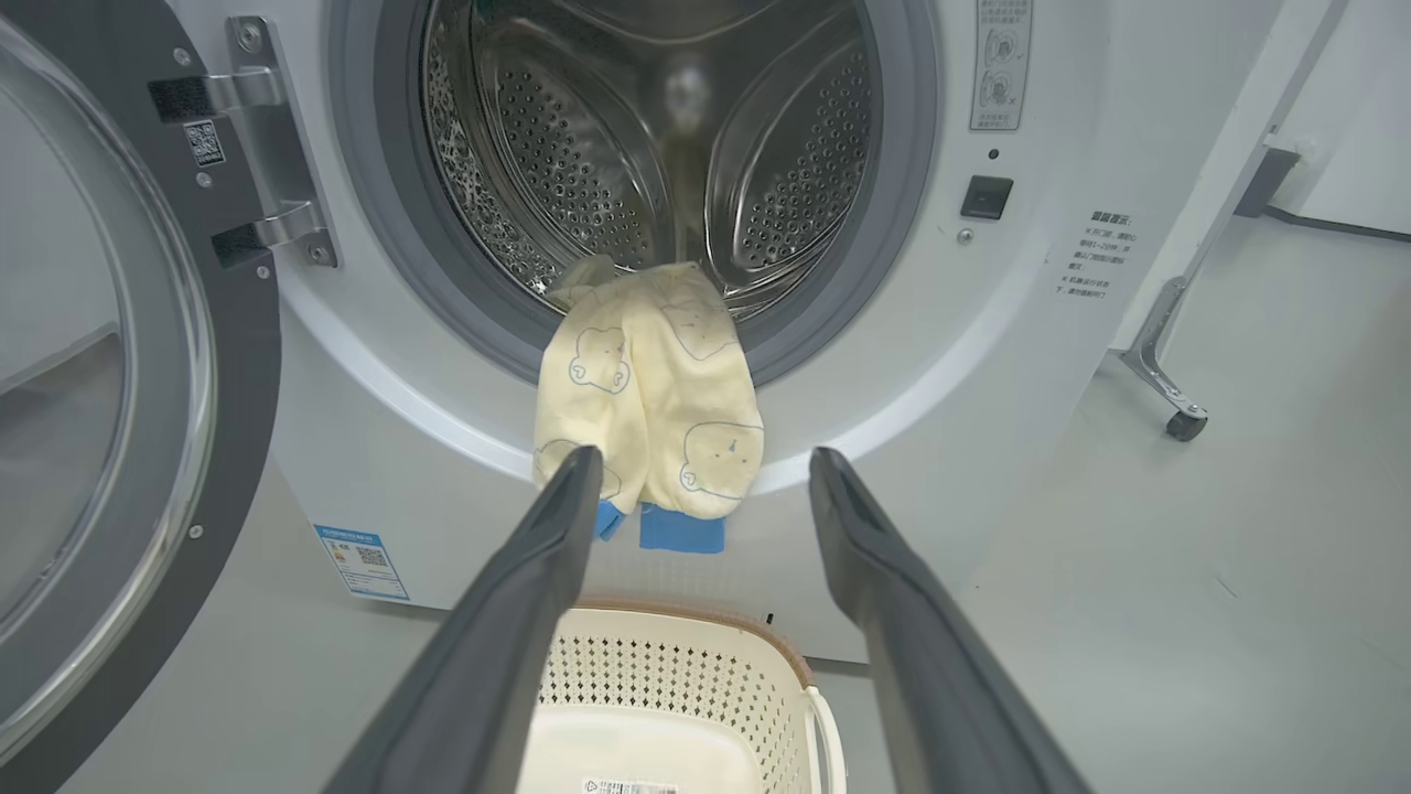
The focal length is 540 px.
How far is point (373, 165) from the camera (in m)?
0.302
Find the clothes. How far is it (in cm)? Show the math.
Position in the image: (650, 409)
Opposite edges: (540, 382), (754, 394)
Size in the image = √((754 - 540)² + (394 - 382)²) = 214 px
Real size ≈ 14.3 cm
Depth = focal length × real size / size in the image = 540 × 14.3 / 214 = 36.1 cm
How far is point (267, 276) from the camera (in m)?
0.294
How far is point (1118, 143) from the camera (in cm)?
25.0
